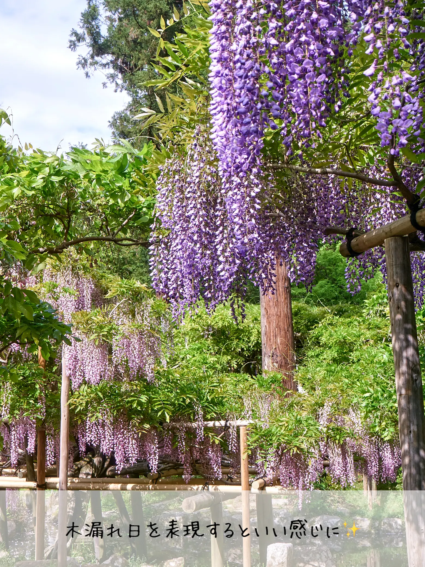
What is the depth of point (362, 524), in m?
8.95
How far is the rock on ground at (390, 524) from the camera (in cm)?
876.6
